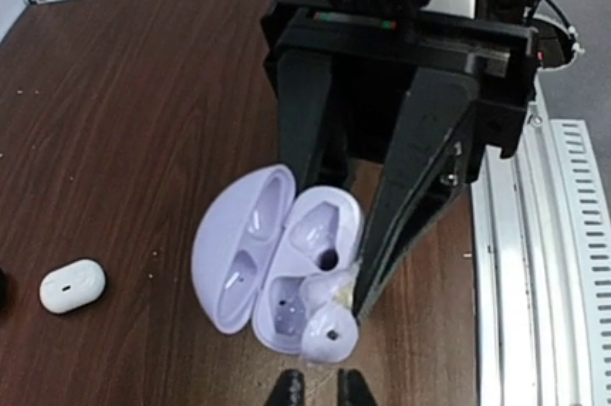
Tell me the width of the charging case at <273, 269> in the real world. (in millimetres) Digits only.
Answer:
43
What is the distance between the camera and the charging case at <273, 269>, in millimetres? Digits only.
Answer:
127
